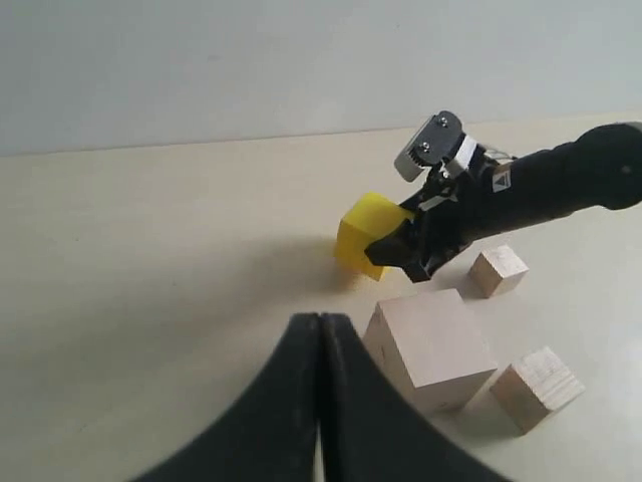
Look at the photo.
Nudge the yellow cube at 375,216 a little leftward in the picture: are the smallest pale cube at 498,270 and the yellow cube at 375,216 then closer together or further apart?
further apart
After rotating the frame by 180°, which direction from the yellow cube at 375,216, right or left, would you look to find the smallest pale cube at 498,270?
left
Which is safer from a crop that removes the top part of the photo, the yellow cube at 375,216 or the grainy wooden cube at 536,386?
the grainy wooden cube
